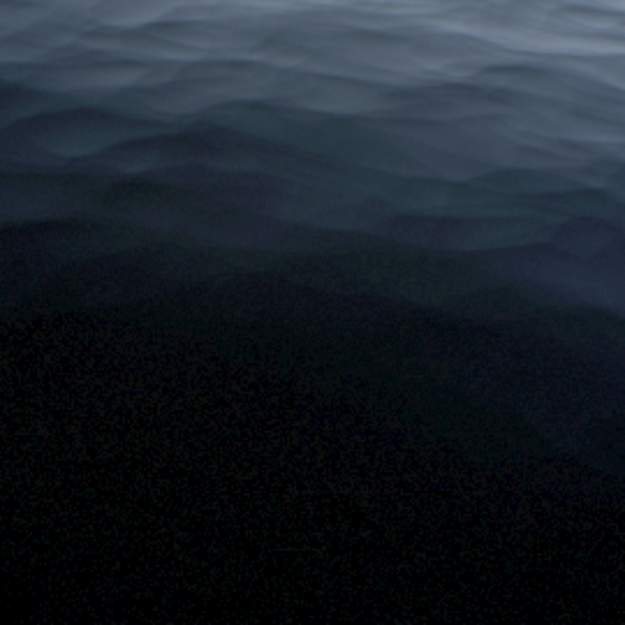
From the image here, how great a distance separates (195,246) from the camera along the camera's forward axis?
57.5ft

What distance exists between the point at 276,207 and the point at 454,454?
8.85m

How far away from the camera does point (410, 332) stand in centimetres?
1640

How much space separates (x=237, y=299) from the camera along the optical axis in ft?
52.8

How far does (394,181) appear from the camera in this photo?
22245 millimetres

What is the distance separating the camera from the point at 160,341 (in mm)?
14451

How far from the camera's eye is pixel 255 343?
1499 centimetres

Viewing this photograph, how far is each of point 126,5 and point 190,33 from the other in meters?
3.83

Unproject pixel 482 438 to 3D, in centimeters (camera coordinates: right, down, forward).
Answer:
(299, 235, 1407)

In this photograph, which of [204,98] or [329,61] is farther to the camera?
[329,61]

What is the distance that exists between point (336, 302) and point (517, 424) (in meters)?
4.57

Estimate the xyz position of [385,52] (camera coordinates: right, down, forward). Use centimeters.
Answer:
(249, -990, 3166)

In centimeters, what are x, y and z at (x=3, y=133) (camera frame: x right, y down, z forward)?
(-874, -506, 2056)

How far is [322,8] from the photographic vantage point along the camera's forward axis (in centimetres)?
3534

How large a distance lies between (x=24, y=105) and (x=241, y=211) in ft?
27.4

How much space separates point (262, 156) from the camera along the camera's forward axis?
22148mm

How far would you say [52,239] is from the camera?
54.6ft

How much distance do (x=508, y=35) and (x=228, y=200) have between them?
21.0 metres

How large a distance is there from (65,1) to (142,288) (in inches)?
798

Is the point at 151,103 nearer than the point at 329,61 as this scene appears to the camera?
Yes
